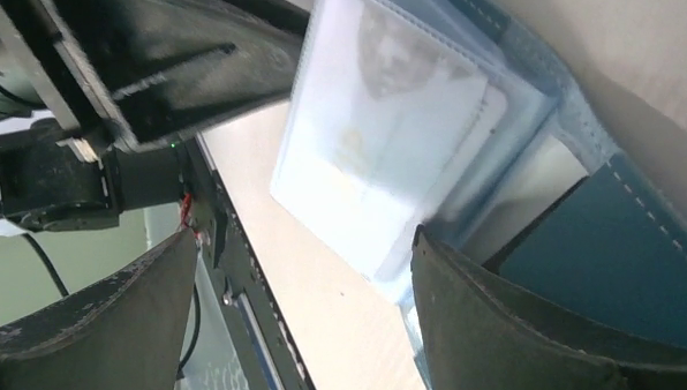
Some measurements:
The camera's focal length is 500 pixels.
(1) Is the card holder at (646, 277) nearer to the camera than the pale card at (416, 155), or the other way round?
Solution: the card holder
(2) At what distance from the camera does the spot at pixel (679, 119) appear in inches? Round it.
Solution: around 4 inches
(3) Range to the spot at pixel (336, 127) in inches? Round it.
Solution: around 6 inches
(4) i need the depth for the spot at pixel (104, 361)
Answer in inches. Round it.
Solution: around 3 inches
